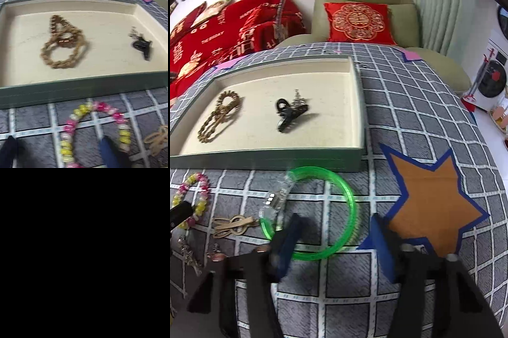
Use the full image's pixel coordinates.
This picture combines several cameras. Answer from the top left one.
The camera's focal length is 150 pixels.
So how far away from us is the surface at <24, 68> in this picture? No need to be exact.
Approximately 158 mm
Find out if the surface at <136, 34> is farther than 100 mm from the camera
Return a boolean.
True
Give me the range from the camera to the surface at <108, 58>. No need to be exact.
Approximately 187 mm
Depth reading at the surface at <109, 153>? No need to be exact.
Approximately 92 mm
How far does the surface at <100, 129> lie from the point of view of this shot? No need to be exact.
Approximately 129 mm
depth of the surface at <42, 144>
No need to be exact.
Approximately 112 mm
How far away does the surface at <99, 102> sit from the point where this was shot? No need to be exact.
Approximately 144 mm
